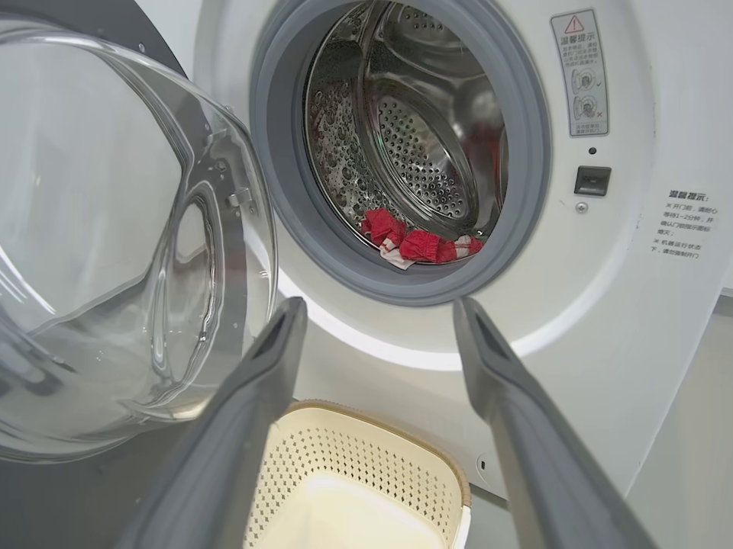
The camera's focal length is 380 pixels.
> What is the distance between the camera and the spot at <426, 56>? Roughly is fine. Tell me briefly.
From the viewpoint of this photo, the spot at <426, 56> is 22 in away.
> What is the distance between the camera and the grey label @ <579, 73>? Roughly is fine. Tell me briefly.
From the viewpoint of this photo, the grey label @ <579, 73> is 9 in away.
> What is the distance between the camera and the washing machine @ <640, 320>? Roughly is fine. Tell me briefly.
From the viewpoint of this photo, the washing machine @ <640, 320> is 10 in away.
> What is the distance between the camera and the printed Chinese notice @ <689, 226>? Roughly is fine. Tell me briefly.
From the viewpoint of this photo, the printed Chinese notice @ <689, 226> is 9 in away.
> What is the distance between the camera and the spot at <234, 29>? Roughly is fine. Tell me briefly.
From the viewpoint of this photo, the spot at <234, 29> is 13 in away.
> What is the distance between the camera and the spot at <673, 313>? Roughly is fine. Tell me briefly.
From the viewpoint of this photo, the spot at <673, 313> is 10 in away.
